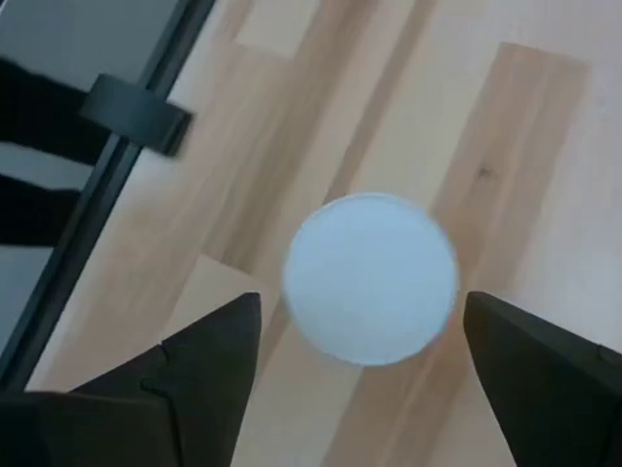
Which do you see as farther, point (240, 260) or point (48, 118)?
point (48, 118)

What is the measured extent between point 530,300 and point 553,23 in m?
0.119

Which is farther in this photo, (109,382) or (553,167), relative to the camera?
(553,167)

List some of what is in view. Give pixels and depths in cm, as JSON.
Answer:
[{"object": "white cap", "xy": [371, 278], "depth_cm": 11.2}]

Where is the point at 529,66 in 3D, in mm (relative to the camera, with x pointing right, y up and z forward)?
(94, 71, 176)

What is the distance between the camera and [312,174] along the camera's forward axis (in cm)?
19.3

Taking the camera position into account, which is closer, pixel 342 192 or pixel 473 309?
pixel 473 309

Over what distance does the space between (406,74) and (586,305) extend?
12.2cm

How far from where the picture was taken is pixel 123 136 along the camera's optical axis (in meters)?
0.214

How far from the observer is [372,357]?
4.30 inches

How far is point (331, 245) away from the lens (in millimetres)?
116

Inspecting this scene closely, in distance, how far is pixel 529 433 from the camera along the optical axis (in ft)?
0.252

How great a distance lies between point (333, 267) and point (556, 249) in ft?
0.334

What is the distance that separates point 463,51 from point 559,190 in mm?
74

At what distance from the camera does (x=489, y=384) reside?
0.301ft

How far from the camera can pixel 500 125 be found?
0.574 feet

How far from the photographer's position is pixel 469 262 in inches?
6.65

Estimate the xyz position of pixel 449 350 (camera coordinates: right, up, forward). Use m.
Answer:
(0.055, -0.047, 0.166)
